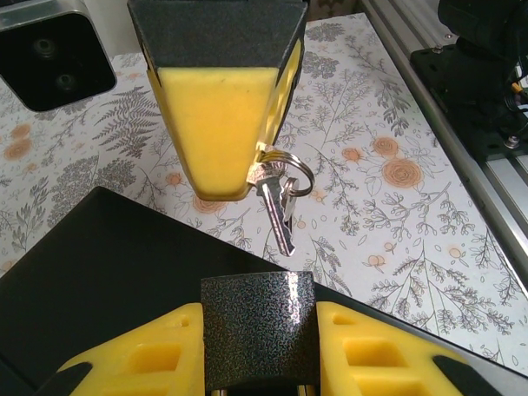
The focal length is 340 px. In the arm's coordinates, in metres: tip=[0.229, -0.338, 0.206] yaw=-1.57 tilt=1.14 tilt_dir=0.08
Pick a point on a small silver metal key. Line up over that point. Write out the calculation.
Small silver metal key: pixel (278, 216)
Spot straight below the gripper: (261, 321)
Offset right in the image ≈ 0.007 m
Offset up in the image ≈ 0.030 m
Image right, in the arm's axes = (cos(yaw), sin(yaw)) = (cos(-1.57), sin(-1.57)) = (0.001, -1.000)
Image up, in the arm's axes = (-sin(yaw), cos(yaw)) = (1.000, 0.001)
Move = offset right × image right + offset up × image up = 0.007 × (0.001, -1.000) + 0.030 × (1.000, 0.001) = (0.030, -0.007) m
Target = tip + move = (0.229, -0.338) + (0.030, -0.007) = (0.259, -0.345) m
Length of the move = √(0.030² + (-0.007)²) = 0.031 m
Lined up before moving (within 0.02 m)? 0.031 ≥ 0.02, so no
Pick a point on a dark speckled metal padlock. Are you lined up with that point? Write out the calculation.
Dark speckled metal padlock: pixel (256, 346)
Spot straight below the gripper: (261, 321)
Offset right in the image ≈ -0.001 m
Offset up in the image ≈ -0.008 m
Image right, in the arm's axes = (cos(yaw), sin(yaw)) = (cos(-1.57), sin(-1.57)) = (0.001, -1.000)
Image up, in the arm's axes = (-sin(yaw), cos(yaw)) = (1.000, 0.001)
Move = offset right × image right + offset up × image up = -0.001 × (0.001, -1.000) + (-0.008) × (1.000, 0.001) = (-0.008, 0.001) m
Target = tip + move = (0.229, -0.338) + (-0.008, 0.001) = (0.221, -0.337) m
Length of the move = √((-0.008)² + 0.001²) = 0.008 m
Lined up (within 0.02 m)? 0.008 < 0.02, so yes
